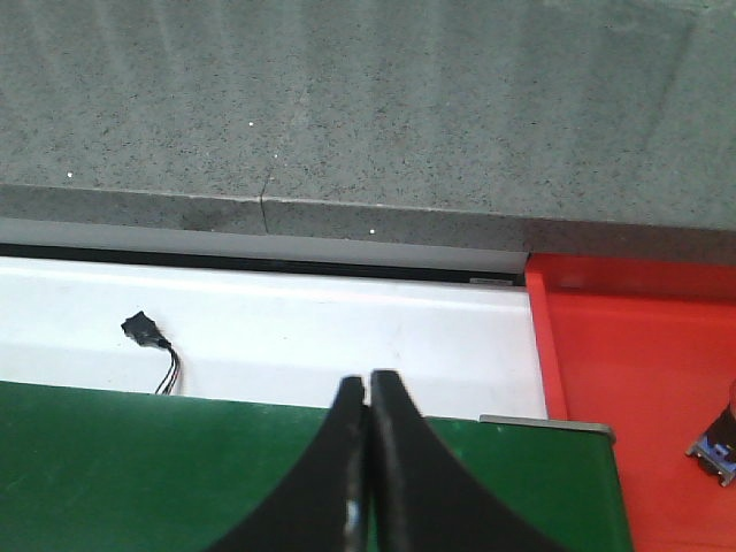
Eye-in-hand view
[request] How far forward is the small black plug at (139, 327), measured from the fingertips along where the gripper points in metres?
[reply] About 0.327 m.
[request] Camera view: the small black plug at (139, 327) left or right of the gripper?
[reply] Left.
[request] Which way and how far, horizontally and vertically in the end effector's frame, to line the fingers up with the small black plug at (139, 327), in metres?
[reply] Left: 0.189 m; down: 0.144 m.
